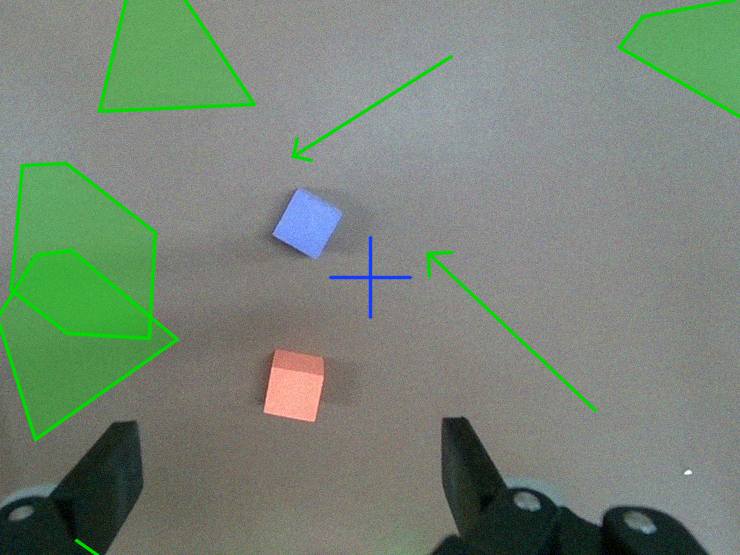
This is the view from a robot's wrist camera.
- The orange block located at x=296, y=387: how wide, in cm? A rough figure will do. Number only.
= 6
